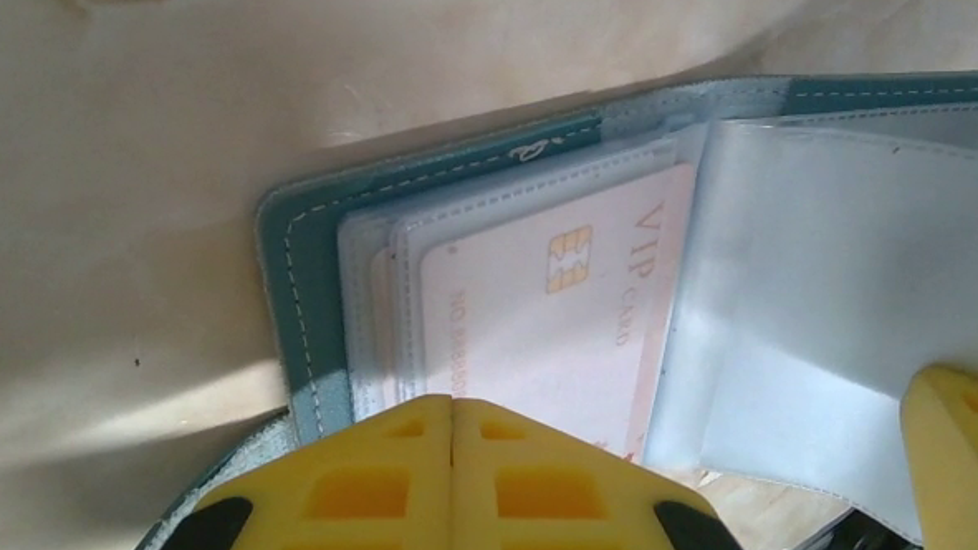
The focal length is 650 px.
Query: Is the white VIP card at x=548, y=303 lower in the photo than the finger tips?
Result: No
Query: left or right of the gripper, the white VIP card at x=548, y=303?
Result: Right
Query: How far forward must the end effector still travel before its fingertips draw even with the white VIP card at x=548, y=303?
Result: About 2.2 centimetres
